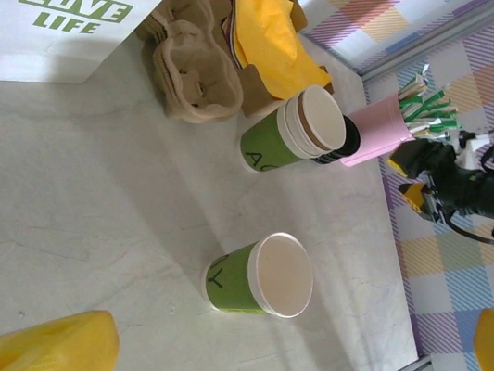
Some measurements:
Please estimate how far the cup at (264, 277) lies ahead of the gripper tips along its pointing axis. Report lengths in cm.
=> about 21.9 centimetres
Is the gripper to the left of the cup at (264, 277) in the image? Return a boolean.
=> false
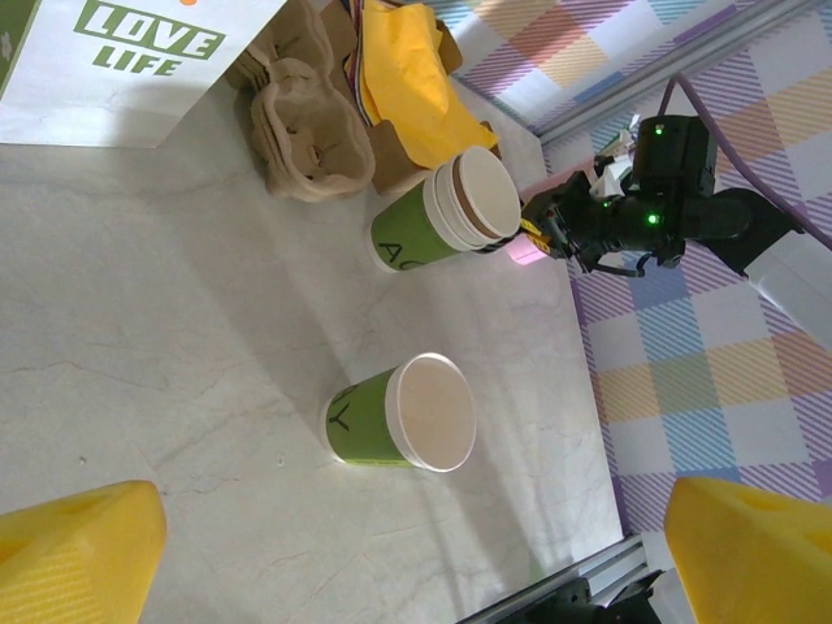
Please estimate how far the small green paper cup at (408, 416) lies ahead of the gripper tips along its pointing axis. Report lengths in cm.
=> about 22.6 centimetres
